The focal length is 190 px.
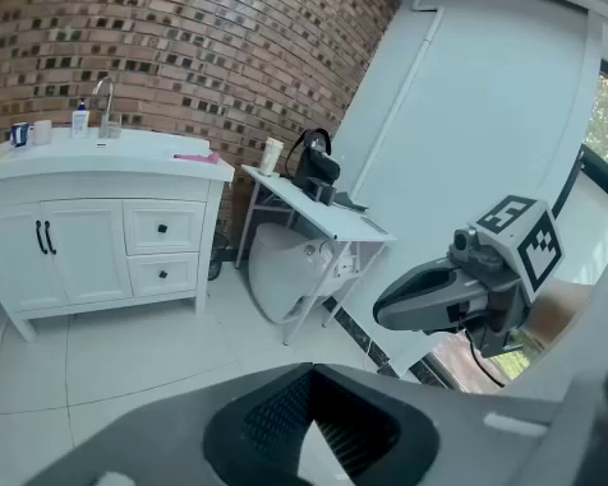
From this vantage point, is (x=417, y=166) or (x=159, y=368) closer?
(x=159, y=368)

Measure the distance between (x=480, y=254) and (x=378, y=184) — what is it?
1.23 metres

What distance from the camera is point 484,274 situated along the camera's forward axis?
0.13 meters

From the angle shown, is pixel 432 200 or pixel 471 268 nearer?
pixel 471 268

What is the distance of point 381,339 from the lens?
3.663ft

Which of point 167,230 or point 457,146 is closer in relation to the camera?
point 167,230

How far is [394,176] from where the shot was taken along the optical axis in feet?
3.87

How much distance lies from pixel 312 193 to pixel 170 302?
97.8 centimetres

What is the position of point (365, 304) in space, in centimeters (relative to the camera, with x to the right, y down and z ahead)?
(42.2, 41.2, 122.6)

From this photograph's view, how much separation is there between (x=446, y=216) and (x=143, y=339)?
1672 millimetres

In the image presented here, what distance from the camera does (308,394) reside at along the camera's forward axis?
8.5 cm

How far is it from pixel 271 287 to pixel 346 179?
0.98 m

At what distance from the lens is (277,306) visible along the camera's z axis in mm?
1026

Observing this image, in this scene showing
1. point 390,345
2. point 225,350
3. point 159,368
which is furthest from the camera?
point 390,345

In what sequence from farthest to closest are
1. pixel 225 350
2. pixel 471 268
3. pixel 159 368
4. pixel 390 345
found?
pixel 390 345 > pixel 225 350 > pixel 159 368 > pixel 471 268

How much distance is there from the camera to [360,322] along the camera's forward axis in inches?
48.67

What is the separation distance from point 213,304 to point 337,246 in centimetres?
79.9

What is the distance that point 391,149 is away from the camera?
119.8 centimetres

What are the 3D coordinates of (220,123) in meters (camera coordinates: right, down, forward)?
(-0.513, -0.753, 1.065)

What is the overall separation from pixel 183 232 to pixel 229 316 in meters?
0.55

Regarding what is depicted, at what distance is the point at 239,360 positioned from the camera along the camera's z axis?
2.631 ft

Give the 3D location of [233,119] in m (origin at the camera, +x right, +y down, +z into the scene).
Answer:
(-0.444, -0.791, 1.096)

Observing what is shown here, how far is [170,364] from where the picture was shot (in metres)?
0.65
